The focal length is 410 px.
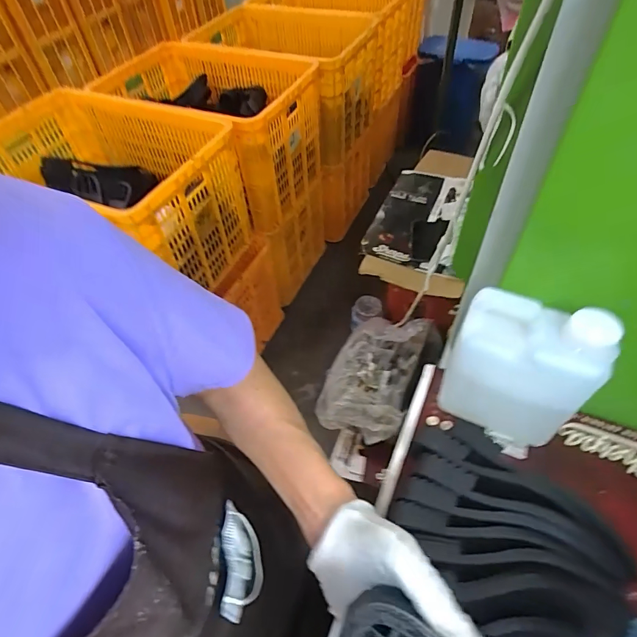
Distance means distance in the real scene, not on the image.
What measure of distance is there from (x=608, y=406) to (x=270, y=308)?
1.215 m

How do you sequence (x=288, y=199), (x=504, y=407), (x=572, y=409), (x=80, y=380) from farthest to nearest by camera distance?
(x=288, y=199) → (x=504, y=407) → (x=572, y=409) → (x=80, y=380)

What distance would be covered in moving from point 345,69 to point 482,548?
155.3cm

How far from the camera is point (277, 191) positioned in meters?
1.365

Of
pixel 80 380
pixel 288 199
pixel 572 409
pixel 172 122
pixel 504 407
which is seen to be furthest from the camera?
pixel 288 199

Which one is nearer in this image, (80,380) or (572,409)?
(80,380)

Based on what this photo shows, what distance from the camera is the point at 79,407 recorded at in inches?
8.43

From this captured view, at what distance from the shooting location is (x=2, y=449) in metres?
0.180

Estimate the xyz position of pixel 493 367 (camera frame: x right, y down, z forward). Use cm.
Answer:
(17.4, 4.8, 41.0)

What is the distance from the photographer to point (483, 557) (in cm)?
36.3

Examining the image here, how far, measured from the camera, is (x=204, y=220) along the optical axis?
1109mm

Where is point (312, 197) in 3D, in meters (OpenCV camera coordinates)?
(-0.026, -0.498, 1.701)

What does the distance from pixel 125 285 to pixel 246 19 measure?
2.069 metres

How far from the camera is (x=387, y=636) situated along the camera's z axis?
0.230 metres

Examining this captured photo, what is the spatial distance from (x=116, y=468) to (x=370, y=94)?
2.078 metres

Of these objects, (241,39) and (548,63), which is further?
(241,39)

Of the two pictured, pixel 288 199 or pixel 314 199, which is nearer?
pixel 288 199

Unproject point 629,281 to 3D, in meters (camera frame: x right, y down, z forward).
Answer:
(0.294, -0.035, 0.389)

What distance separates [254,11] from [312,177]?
2.652 ft

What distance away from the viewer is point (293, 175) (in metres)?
1.430

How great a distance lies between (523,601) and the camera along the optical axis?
33.3 cm

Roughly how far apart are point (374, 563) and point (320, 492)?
0.073 metres

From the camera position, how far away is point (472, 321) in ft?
1.315
